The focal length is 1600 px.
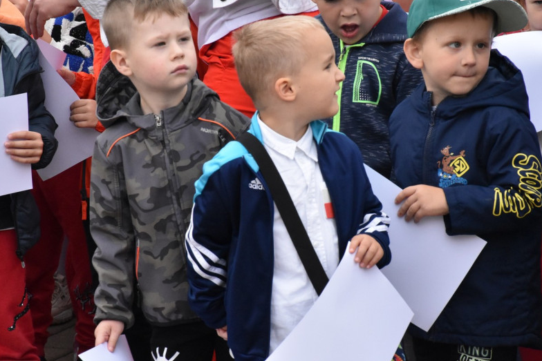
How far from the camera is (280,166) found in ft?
15.9

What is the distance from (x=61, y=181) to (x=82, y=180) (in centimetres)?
21

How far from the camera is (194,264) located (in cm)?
497

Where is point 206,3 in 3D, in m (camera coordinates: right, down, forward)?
(-0.28, -0.77, 6.90)

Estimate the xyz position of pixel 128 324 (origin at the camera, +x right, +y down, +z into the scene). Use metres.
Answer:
(-0.49, 0.50, 5.48)

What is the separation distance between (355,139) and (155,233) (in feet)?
3.27

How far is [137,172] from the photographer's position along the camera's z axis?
17.7 ft

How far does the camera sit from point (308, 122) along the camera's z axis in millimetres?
4939

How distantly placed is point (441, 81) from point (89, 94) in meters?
2.77

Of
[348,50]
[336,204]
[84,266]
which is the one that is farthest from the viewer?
[84,266]

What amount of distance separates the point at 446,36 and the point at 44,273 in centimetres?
319

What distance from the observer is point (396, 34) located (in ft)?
19.7

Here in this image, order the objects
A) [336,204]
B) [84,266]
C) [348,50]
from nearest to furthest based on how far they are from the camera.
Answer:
[336,204], [348,50], [84,266]

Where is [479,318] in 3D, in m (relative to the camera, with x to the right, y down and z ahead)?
(0.67, 0.45, 5.18)

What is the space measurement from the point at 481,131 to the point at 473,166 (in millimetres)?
117

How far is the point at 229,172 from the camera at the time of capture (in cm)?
473

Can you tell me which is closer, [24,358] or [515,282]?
[515,282]

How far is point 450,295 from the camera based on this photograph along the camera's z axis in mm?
5147

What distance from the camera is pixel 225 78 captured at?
6672mm

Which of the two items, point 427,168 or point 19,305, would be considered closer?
point 427,168

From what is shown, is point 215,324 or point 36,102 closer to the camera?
point 215,324

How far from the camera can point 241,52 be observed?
4.97 m

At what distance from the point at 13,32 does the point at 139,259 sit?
1.81 m
